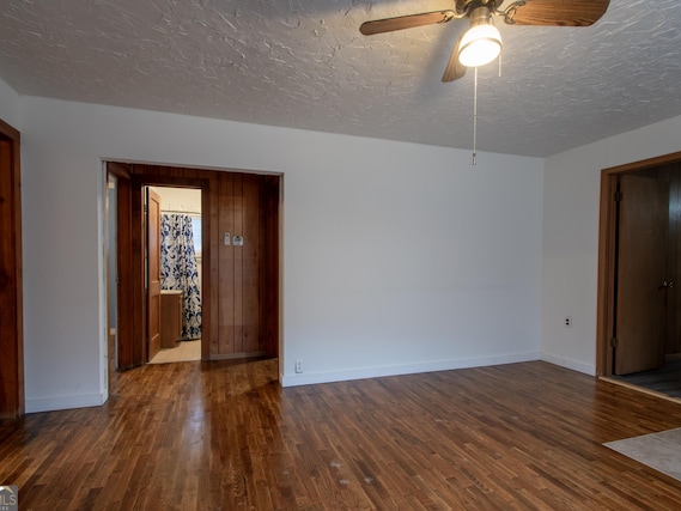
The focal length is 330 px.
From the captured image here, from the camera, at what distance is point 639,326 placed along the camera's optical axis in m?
3.92

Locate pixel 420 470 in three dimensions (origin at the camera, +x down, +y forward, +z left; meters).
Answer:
(1.30, 2.04, -0.48)

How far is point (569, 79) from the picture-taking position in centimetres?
242

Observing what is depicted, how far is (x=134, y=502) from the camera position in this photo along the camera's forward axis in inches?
66.6

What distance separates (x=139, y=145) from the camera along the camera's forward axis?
2.82 m

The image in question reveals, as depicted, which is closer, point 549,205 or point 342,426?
point 342,426

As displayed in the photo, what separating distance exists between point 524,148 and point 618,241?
4.63ft

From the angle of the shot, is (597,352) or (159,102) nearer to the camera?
(159,102)

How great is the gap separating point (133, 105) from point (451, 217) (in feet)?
11.1

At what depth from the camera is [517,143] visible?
3789 millimetres

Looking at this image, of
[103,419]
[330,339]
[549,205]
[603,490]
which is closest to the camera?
[603,490]

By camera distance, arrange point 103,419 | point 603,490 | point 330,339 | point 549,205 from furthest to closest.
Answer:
point 549,205, point 330,339, point 103,419, point 603,490

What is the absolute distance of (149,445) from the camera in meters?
2.20

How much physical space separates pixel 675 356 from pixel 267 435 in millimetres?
5423

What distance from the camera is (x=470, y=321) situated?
4050 millimetres

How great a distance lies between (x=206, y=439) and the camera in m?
2.30

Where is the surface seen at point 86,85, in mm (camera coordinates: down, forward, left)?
(-1265, 2384, 1894)

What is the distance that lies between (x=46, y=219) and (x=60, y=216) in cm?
10

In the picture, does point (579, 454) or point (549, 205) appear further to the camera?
point (549, 205)

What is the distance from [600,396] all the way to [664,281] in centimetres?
202

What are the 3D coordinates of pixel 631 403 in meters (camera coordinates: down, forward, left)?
(1.31, 3.08, -2.56)

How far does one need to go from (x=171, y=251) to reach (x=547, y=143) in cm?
543

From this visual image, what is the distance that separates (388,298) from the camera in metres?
3.68
